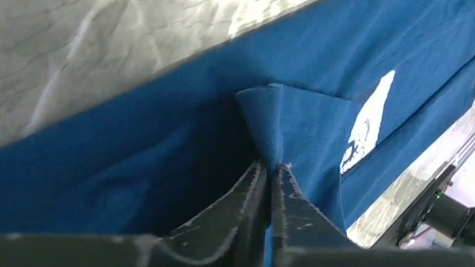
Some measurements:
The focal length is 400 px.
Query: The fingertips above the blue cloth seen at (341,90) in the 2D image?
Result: no
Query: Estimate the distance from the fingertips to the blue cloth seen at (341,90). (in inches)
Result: ~4.4 inches
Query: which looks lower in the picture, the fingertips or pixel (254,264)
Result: pixel (254,264)
